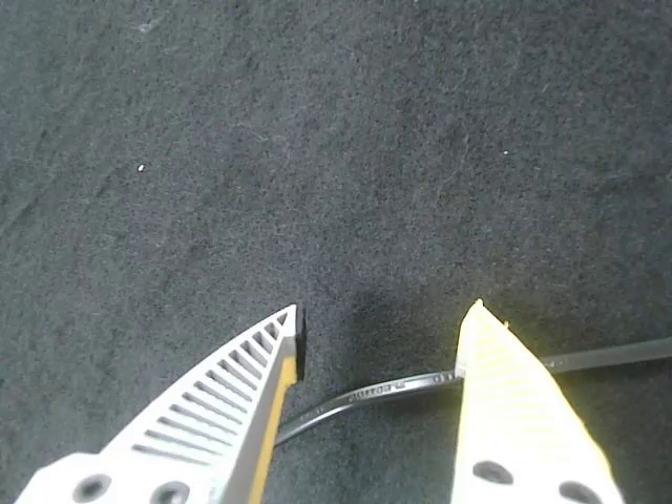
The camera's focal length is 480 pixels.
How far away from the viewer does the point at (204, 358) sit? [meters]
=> Approximately 0.151m.
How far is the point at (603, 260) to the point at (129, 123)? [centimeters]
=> The distance is about 15.6cm.
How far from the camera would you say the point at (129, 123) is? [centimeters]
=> About 16.8cm.
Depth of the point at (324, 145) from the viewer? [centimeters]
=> I'd estimate 15.0cm.
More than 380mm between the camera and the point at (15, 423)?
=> no
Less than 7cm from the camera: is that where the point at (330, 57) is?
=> no
